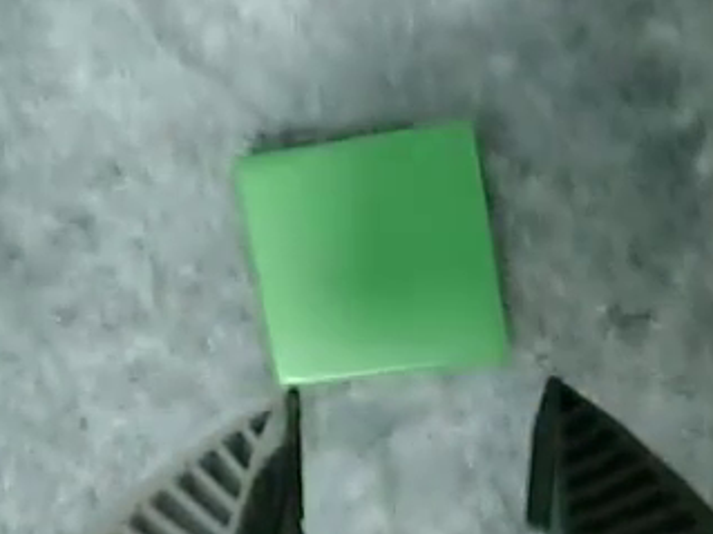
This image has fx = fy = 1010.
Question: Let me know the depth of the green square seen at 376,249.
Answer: roughly 14.4 centimeters

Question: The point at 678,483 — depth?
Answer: roughly 10.5 centimeters

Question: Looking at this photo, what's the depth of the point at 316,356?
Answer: roughly 14.8 centimeters

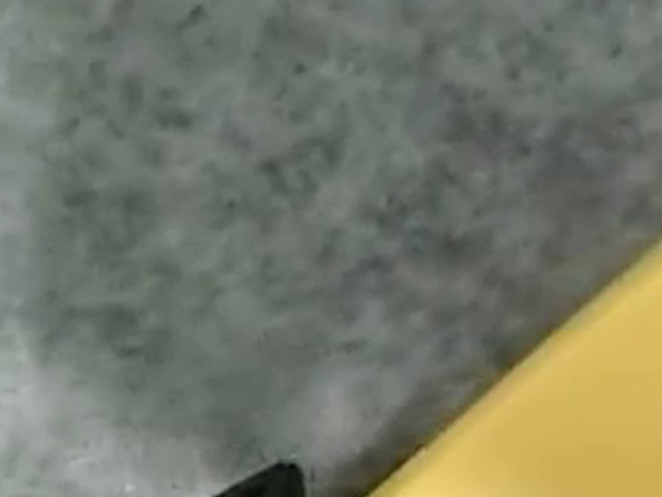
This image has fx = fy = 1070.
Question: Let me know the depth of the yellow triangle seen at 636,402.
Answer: roughly 10.2 centimeters

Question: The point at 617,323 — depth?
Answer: roughly 10.1 centimeters

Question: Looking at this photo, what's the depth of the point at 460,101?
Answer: roughly 10.1 centimeters

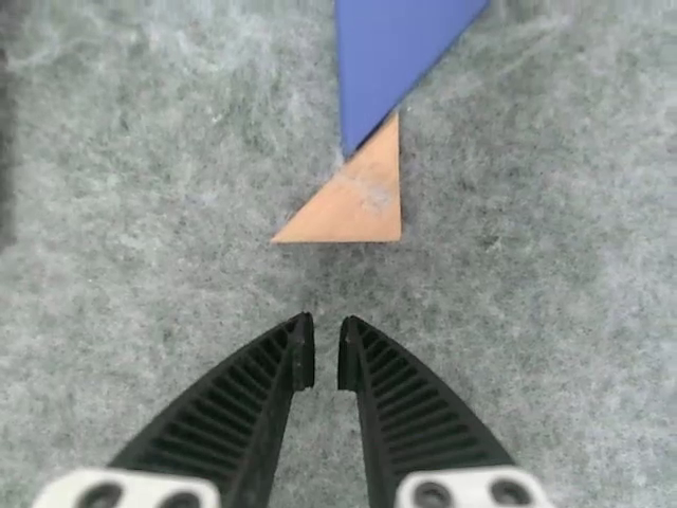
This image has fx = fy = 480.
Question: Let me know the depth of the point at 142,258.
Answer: roughly 13.1 centimeters

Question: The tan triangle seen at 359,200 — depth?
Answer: roughly 12.8 centimeters

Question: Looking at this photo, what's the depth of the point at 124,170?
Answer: roughly 12.9 centimeters

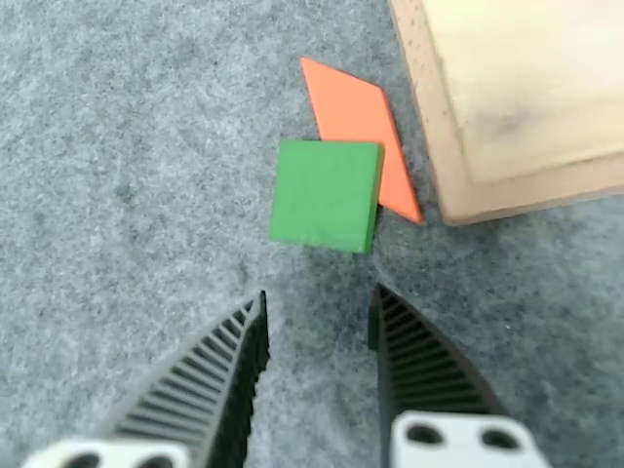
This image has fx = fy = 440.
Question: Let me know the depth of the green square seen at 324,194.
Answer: roughly 14.3 centimeters

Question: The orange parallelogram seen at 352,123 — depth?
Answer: roughly 15.2 centimeters

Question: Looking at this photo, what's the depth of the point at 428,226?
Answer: roughly 14.3 centimeters

